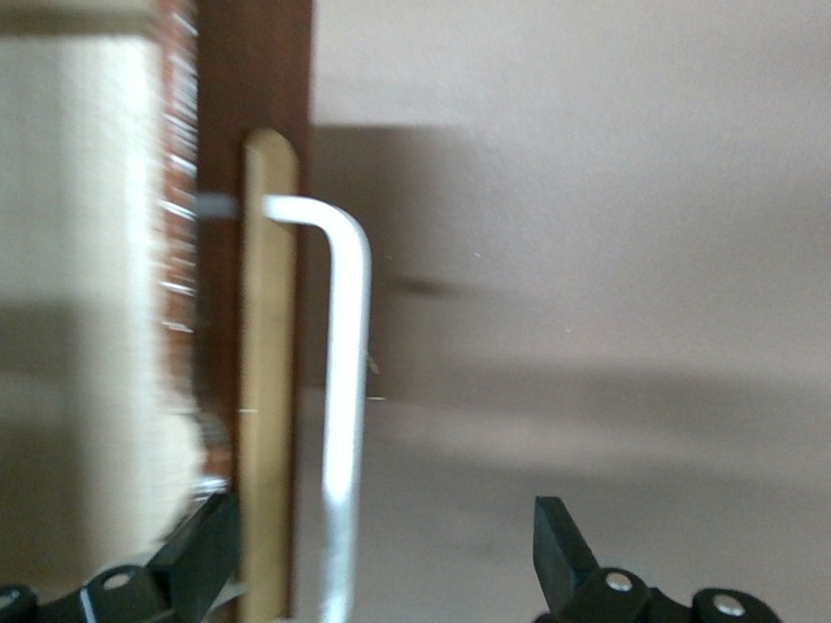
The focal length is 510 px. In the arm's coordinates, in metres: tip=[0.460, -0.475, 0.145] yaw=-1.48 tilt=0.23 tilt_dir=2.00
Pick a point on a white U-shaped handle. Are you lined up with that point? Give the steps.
White U-shaped handle: pixel (301, 210)
Going straight down, the gripper lands at: (456, 377)
Offset right in the picture ~ -0.026 m
Offset up in the picture ~ 0.096 m
Picture right, in the arm's axes = (cos(yaw), sin(yaw)) = (cos(-1.48), sin(-1.48)) = (0.091, -0.996)
Picture up, in the arm's axes = (-sin(yaw), cos(yaw)) = (0.996, 0.091)
Move = offset right * picture right + offset up * picture up = -0.026 * (0.091, -0.996) + 0.096 * (0.996, 0.091) = (0.093, 0.035) m
Target = tip + move = (0.460, -0.475) + (0.093, 0.035) = (0.553, -0.440) m
Distance to move = sqrt(0.093**2 + 0.035**2) = 0.099 m
Lined up (within 0.02 m)? 0.099 >= 0.02, so no
